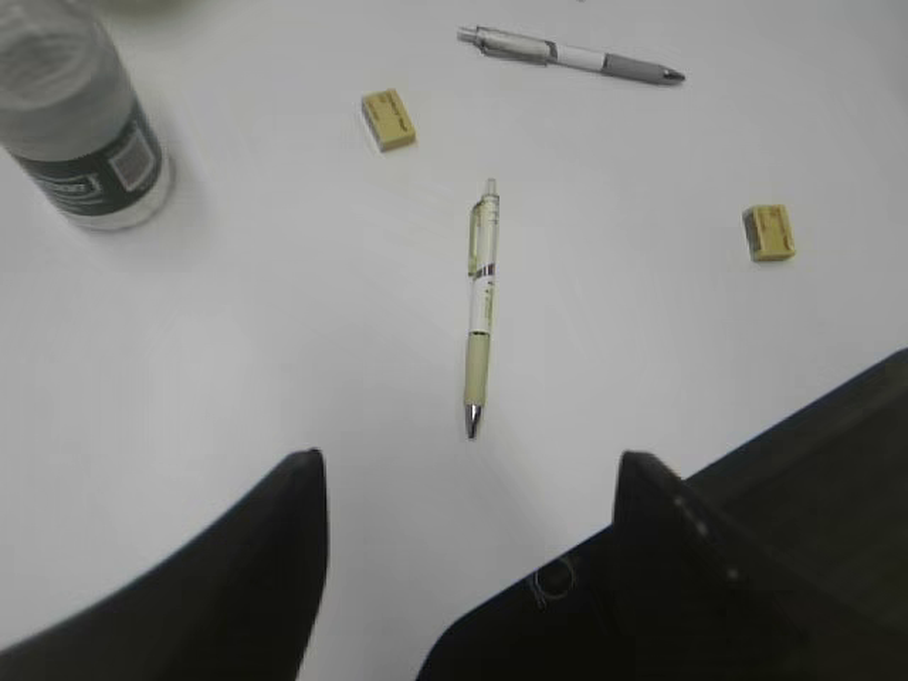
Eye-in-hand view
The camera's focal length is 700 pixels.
For the tool to point directly at the bottle, does it move up or down in the camera picture?
A: up
B: down
A
How far is the bottle laterally from where the fingertips are?
A: right 15cm
B: left 15cm
B
By how much should the gripper move forward to bring its tips level with the bottle?
A: 13cm
B: 19cm
B
